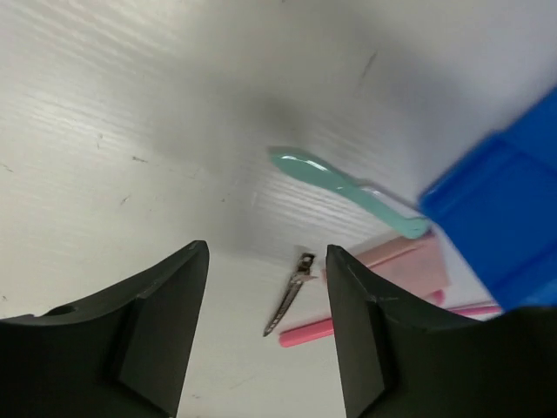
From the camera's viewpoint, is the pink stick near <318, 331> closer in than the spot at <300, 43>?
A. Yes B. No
B
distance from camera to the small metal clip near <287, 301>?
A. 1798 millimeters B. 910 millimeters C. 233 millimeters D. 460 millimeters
C
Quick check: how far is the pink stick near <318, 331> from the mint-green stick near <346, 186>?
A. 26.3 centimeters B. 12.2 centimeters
B
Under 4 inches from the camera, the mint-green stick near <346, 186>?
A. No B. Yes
A
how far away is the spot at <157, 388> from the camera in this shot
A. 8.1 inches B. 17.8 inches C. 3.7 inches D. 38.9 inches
C
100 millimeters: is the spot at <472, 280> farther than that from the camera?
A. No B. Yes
B
